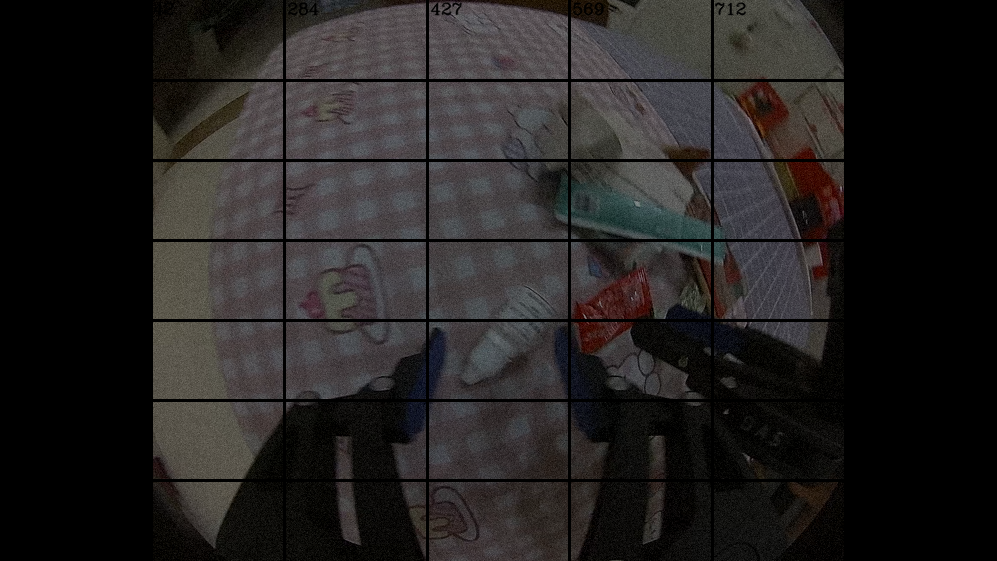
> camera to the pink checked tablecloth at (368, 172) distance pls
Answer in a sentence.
The depth of the pink checked tablecloth at (368, 172) is 14.5 cm.
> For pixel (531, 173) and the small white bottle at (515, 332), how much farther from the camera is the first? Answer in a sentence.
Taking the small white bottle at (515, 332) as the reference, pixel (531, 173) is farther away by 4.3 cm.
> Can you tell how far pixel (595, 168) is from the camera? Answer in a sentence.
Relative to the camera, pixel (595, 168) sits at a depth of 18.3 cm.
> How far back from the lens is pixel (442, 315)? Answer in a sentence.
The depth of pixel (442, 315) is 13.8 cm.
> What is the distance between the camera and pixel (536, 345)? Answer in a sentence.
Measured from the camera, pixel (536, 345) is 14.7 cm away.
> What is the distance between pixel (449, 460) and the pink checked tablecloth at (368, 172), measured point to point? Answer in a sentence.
The distance of pixel (449, 460) from the pink checked tablecloth at (368, 172) is about 17.8 cm.
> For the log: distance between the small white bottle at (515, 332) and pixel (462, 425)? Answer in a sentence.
The small white bottle at (515, 332) and pixel (462, 425) are 6.0 cm apart.
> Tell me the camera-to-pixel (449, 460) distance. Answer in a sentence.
Looking through the camera, pixel (449, 460) is about 11.6 cm away.
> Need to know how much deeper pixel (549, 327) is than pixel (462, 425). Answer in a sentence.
From the viewpoint, pixel (549, 327) is farther than pixel (462, 425) by approximately 2.7 cm.
